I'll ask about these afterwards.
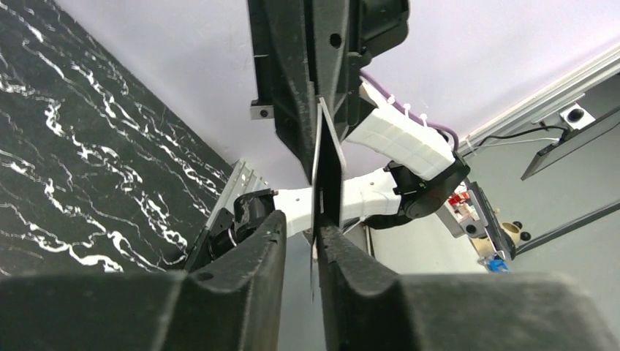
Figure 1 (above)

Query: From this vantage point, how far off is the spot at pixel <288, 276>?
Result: 68 cm
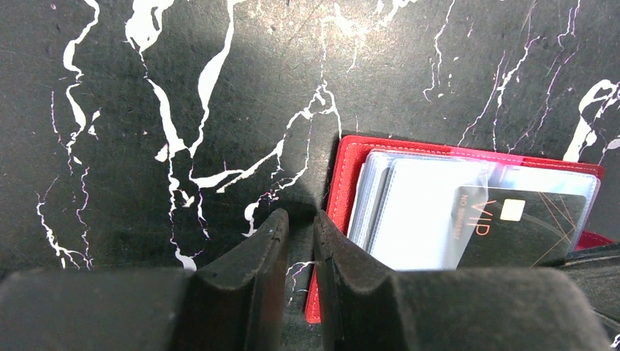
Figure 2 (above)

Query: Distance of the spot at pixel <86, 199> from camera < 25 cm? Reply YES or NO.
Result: YES
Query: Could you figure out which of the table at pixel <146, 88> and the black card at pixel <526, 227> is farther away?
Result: the black card
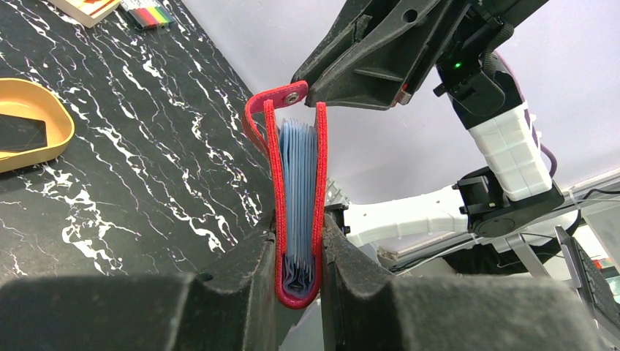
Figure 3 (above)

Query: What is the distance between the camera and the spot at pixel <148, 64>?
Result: 61 cm
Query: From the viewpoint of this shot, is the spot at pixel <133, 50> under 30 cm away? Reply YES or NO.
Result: NO
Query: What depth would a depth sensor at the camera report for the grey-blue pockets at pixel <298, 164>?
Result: 12 cm
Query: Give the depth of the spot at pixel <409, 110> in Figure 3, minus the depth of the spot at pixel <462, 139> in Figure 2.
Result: 56 cm
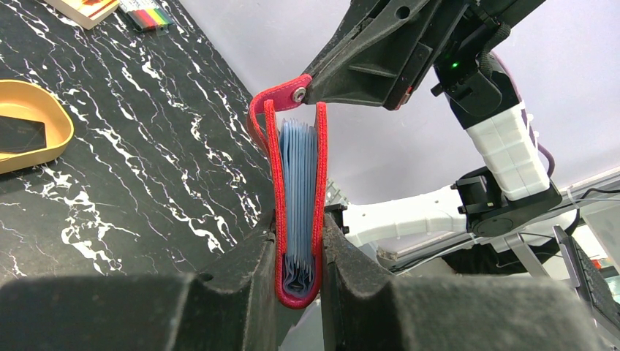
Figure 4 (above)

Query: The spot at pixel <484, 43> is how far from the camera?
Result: 28 cm
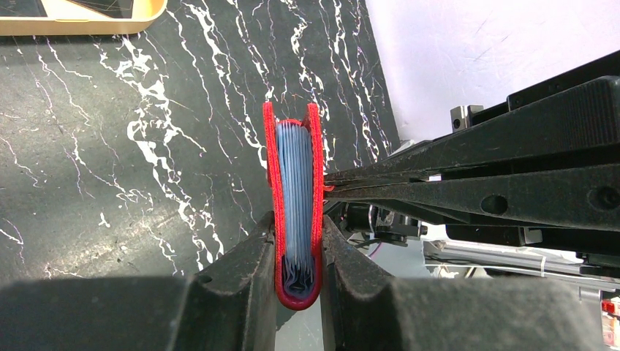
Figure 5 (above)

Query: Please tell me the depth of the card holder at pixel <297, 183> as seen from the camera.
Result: 12 cm
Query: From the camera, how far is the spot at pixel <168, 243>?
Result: 36 cm
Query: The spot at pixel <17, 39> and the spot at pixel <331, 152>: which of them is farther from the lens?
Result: the spot at pixel <331, 152>
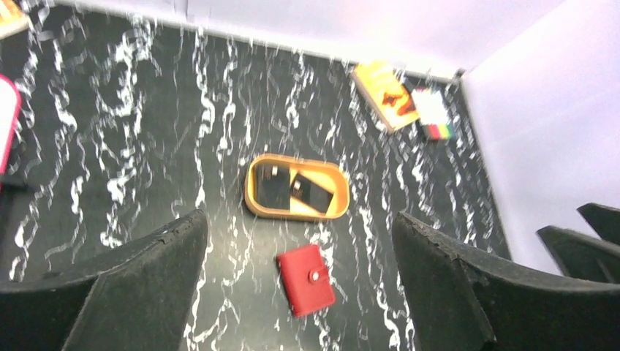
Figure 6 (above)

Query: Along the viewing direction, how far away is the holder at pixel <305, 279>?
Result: 53 cm
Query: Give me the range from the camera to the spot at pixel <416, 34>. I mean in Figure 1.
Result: 61 cm
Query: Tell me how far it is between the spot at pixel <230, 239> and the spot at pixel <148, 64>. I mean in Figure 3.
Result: 37 cm
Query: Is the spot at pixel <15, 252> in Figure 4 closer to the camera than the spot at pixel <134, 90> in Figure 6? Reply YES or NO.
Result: YES
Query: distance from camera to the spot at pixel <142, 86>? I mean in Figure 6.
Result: 56 cm
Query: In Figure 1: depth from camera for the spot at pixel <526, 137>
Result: 62 cm
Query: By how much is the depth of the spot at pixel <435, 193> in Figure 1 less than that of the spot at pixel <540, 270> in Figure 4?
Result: 25 cm
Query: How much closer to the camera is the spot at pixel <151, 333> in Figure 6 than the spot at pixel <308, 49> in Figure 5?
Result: 43 cm
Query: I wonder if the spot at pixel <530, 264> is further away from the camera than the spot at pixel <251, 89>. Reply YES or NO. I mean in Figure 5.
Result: YES
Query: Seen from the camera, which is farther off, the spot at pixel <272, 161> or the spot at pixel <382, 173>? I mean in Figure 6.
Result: the spot at pixel <382, 173>
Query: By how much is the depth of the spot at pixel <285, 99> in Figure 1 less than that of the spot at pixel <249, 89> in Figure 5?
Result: 24 cm
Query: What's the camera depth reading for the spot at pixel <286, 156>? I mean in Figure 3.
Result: 12 cm
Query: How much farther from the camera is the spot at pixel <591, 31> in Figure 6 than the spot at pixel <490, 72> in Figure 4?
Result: 36 cm
